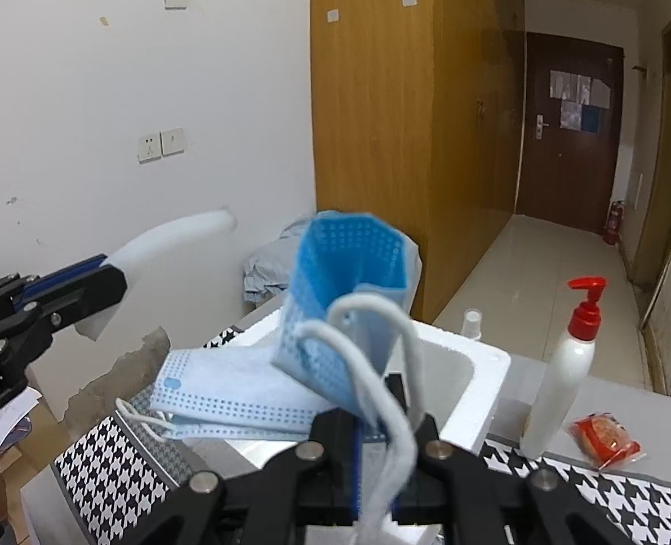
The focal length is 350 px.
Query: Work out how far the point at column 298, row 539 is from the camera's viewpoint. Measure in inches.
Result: ~2.1 inches
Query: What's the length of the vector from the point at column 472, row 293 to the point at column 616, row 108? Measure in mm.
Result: ~2572 millimetres
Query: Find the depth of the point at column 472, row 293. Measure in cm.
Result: ~200.7 centimetres
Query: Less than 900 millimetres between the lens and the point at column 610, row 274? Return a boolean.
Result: False
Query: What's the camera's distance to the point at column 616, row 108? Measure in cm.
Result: ~224.0 centimetres
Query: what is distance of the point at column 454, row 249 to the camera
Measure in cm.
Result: ~177.0 centimetres
